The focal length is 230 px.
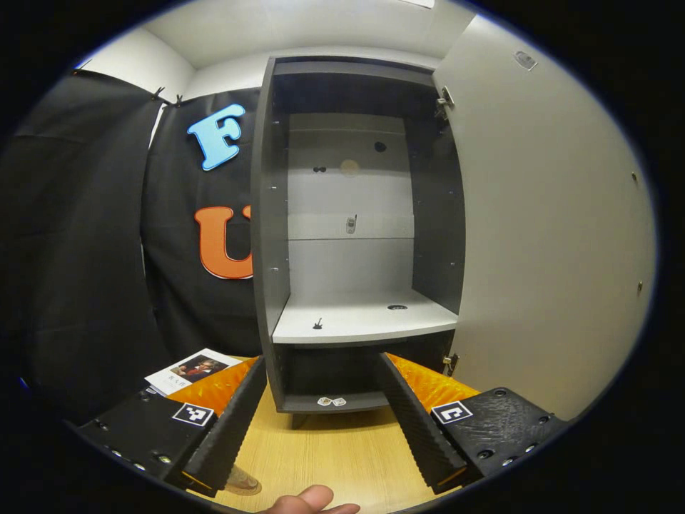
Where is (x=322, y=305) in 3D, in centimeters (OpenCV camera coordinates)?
(-4.3, 12.5, 50.2)

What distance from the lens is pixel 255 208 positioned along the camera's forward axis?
0.983 feet

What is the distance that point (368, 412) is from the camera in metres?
0.470

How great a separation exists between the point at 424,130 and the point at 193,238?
84.9cm

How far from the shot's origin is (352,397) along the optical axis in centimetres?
39.7

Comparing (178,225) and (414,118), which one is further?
(178,225)

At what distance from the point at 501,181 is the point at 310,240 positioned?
46.2 cm

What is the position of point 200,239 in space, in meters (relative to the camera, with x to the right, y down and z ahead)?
(-0.516, -0.075, 0.718)

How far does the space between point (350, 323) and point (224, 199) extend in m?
0.672

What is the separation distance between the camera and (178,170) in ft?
2.225

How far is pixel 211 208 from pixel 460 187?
78.7 cm

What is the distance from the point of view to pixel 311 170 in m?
0.570

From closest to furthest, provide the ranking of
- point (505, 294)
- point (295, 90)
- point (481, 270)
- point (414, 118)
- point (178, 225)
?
1. point (505, 294)
2. point (481, 270)
3. point (295, 90)
4. point (414, 118)
5. point (178, 225)

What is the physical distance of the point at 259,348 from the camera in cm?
77.2

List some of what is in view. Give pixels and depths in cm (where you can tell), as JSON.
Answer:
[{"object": "large pale grey cabinet door", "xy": [549, 236]}, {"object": "white printed booklet", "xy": [193, 370], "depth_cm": 44.8}, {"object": "pale wooden worktop", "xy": [335, 457]}, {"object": "tall dark grey cabinet", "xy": [272, 236]}]

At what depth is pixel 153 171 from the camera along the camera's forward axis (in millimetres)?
643

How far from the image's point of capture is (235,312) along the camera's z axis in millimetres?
748

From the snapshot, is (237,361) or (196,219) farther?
(196,219)
